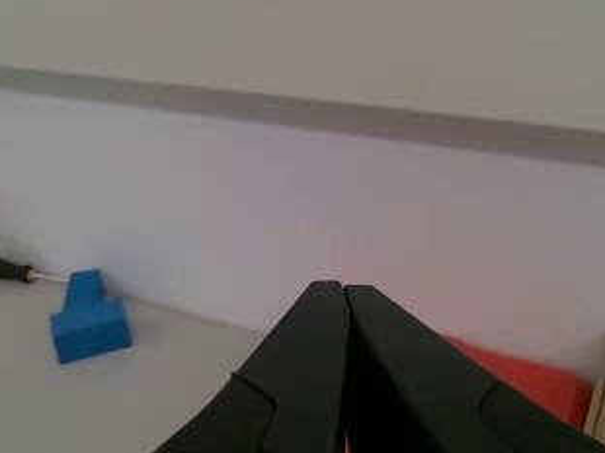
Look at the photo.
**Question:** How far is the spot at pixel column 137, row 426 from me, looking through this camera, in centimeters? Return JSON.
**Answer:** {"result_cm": 68.5}

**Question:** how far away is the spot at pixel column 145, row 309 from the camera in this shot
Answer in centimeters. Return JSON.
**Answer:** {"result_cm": 83.4}

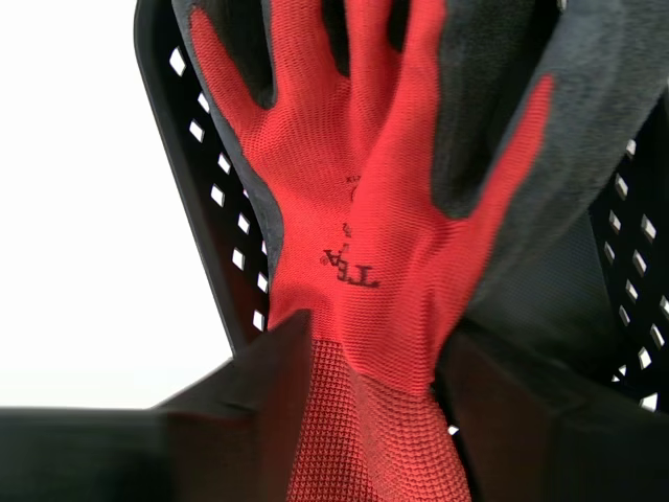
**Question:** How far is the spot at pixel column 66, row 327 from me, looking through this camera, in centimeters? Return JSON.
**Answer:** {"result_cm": 23.3}

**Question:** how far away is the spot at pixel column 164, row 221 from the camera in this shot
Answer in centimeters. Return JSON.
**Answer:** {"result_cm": 20.1}

